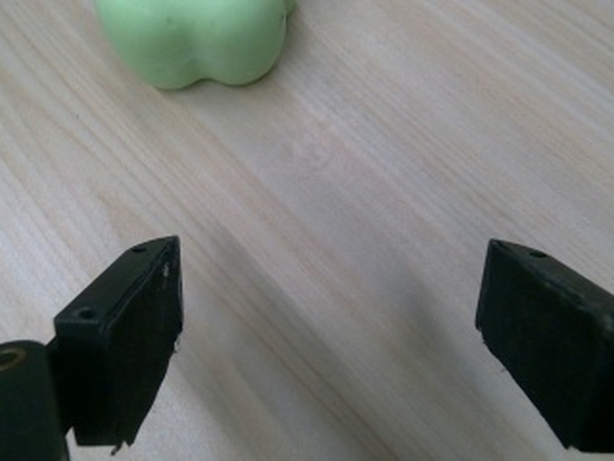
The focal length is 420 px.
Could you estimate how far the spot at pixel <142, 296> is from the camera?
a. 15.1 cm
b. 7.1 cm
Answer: b
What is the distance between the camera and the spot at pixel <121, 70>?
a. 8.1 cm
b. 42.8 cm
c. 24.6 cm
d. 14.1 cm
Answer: d
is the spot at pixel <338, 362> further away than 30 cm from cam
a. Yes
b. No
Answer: b
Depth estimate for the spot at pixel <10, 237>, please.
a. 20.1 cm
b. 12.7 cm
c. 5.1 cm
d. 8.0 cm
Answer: b
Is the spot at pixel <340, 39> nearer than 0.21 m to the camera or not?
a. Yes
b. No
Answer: a
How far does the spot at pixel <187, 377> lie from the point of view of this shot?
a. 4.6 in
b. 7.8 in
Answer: a
